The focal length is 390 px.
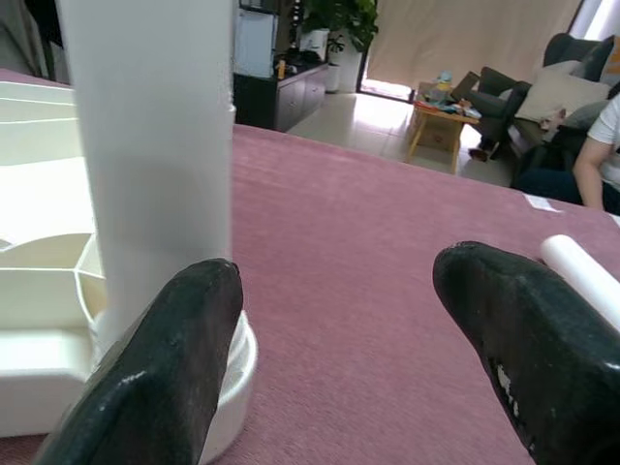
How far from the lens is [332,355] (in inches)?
8.49

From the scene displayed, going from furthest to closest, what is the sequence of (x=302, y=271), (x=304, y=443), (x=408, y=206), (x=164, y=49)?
(x=408, y=206) > (x=302, y=271) > (x=304, y=443) > (x=164, y=49)

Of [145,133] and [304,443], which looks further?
[304,443]

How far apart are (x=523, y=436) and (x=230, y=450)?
132 mm

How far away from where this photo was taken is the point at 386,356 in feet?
0.723

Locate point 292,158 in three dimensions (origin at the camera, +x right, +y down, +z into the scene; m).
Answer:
(-0.021, -0.082, 0.458)

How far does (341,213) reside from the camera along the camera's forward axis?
0.365m

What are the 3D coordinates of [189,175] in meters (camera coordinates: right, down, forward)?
(-0.034, -0.015, 0.109)

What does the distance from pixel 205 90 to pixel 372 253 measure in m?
0.231

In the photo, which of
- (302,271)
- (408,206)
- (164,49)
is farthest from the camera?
(408,206)

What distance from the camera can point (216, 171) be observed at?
0.115 meters

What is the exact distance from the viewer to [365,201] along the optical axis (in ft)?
1.287

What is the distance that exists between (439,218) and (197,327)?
0.350m

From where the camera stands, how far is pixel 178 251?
0.117 meters

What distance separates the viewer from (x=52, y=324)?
0.186 m

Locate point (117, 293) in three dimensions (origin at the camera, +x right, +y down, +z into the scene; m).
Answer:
(-0.061, 0.021, 0.124)

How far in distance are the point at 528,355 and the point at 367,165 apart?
1.389 feet

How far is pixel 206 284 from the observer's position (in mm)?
81

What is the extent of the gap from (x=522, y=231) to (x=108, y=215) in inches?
15.34

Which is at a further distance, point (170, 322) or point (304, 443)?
point (304, 443)

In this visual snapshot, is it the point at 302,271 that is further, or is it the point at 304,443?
the point at 302,271

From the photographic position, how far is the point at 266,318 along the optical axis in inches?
9.16

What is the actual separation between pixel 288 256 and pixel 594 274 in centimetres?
23.2
